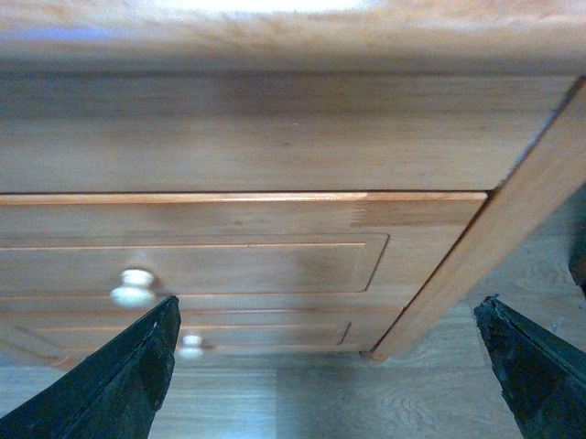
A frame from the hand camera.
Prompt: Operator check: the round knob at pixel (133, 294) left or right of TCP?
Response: left

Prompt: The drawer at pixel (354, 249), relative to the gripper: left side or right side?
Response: right

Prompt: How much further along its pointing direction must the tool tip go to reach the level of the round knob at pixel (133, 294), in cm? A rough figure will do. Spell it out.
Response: eight centimetres

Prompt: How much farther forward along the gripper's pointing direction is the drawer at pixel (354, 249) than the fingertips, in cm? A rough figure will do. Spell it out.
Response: nine centimetres

